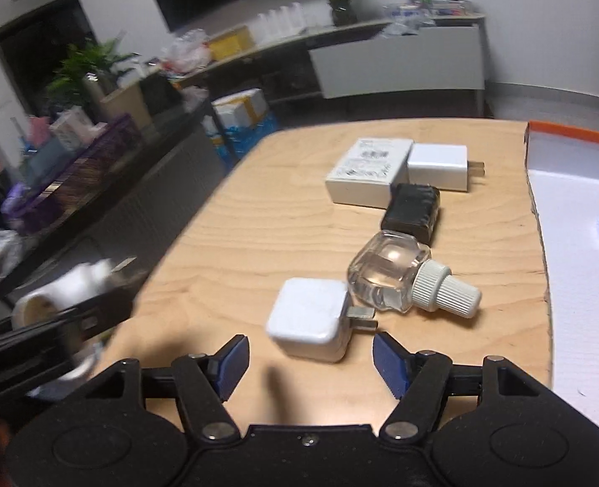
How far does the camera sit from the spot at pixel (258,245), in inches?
10.3 in
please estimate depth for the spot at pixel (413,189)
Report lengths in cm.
21.9 cm
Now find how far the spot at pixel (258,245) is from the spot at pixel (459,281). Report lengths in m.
0.165 m
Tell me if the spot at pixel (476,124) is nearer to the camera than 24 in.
yes
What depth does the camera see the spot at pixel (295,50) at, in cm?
113.1 cm
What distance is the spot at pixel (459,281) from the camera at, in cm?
14.8 cm
